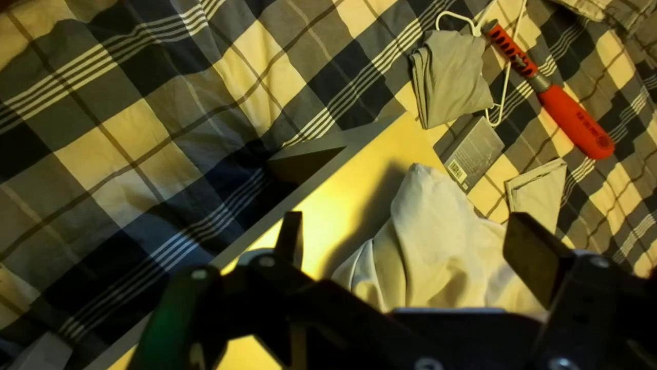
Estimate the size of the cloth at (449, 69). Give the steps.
True size ≈ 20.0 cm
Edges: (445, 31), (456, 118)
Apparent size = sqrt((456 - 445)^2 + (118 - 31)^2) = 88 px
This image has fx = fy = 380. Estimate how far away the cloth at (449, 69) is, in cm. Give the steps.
Depth = focal length * true size / apparent size = 380 * 20.0 / 88 = 86.4 cm
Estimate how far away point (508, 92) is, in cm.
96.2
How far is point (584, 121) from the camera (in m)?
1.01
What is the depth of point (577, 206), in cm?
107.5
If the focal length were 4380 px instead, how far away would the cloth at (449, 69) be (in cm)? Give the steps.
Depth = focal length * true size / apparent size = 4380 * 20.0 / 88 = 995.5 cm
